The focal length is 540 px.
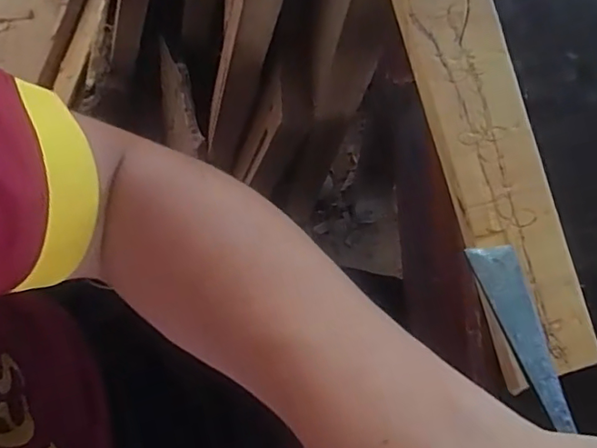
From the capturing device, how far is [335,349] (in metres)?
0.166

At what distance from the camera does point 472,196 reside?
0.262 meters

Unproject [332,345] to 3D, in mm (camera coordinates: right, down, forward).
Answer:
(11, 37, 167)

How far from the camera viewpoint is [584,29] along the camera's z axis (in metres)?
0.303

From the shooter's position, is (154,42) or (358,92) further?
(154,42)

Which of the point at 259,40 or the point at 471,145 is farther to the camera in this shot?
the point at 259,40

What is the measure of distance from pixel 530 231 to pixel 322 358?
0.145 m

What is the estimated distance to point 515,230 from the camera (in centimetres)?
25.7

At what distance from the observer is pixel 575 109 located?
291mm

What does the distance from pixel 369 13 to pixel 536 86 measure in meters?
0.144

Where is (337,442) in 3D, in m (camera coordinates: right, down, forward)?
(0.011, 0.060, 0.149)

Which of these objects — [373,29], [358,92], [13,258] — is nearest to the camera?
[13,258]

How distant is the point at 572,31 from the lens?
0.304 meters

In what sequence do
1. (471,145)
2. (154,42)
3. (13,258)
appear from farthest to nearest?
(154,42), (471,145), (13,258)

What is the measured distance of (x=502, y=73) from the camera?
278 mm

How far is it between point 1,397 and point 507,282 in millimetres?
251

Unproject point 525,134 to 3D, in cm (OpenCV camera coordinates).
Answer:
(11.6, -4.6, 26.9)

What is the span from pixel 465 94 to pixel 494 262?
90 millimetres

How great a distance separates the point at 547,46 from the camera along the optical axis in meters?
0.302

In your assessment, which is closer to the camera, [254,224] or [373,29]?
[254,224]

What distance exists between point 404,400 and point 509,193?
0.494ft

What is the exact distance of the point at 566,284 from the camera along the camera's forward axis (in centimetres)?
24.8

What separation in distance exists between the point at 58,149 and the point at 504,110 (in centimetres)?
20.8
